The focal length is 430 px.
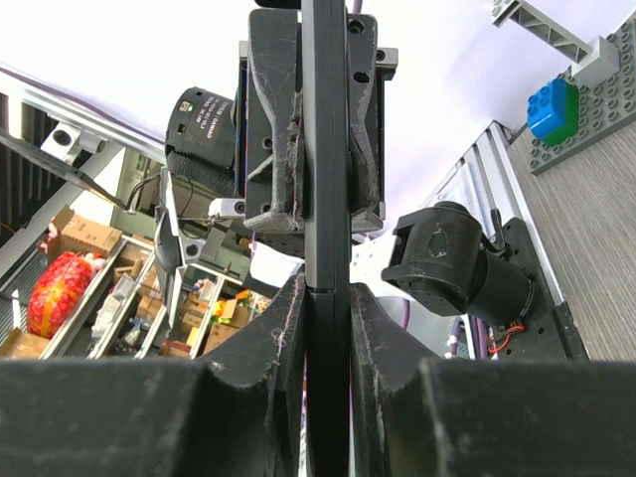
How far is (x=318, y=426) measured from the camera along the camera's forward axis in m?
0.110

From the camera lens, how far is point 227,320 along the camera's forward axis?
4.112 metres

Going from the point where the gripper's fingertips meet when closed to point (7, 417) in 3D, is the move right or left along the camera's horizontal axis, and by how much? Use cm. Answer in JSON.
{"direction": "left", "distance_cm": 2.7}

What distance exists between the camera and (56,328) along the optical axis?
3555 millimetres

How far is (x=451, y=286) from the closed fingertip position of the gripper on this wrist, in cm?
22.6

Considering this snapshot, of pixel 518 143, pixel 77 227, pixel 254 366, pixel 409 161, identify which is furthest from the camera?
pixel 77 227

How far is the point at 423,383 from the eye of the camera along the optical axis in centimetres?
3.6

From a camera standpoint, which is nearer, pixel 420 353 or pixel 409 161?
pixel 420 353

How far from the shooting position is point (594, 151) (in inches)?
16.05

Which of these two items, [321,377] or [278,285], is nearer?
[321,377]

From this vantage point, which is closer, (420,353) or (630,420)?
(630,420)

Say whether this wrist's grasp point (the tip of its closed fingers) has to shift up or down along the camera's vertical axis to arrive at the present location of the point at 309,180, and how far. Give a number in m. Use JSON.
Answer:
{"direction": "up", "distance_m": 0.033}

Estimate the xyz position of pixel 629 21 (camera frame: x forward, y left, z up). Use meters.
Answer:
(0.425, -0.321, 0.224)

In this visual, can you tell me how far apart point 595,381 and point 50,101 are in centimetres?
79.6

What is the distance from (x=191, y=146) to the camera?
0.279 m

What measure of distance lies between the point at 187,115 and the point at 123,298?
3953 mm

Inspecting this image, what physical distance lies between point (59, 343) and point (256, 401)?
13.417ft

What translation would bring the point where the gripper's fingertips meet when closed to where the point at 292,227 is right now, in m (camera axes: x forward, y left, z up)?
(0.015, 0.013, 0.022)

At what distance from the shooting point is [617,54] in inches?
16.30

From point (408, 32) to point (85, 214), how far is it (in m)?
4.358

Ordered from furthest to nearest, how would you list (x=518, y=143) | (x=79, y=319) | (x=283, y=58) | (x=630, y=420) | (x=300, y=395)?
(x=79, y=319)
(x=518, y=143)
(x=283, y=58)
(x=300, y=395)
(x=630, y=420)

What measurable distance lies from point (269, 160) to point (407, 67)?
18.59 inches

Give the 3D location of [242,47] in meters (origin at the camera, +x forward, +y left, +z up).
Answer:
(0.209, 0.036, 0.092)

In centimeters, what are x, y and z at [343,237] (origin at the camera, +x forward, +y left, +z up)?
(11.2, -0.7, 0.0)

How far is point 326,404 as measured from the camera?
11.0 centimetres

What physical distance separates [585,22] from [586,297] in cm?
36.4

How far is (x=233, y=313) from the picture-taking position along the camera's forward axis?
4.159 meters
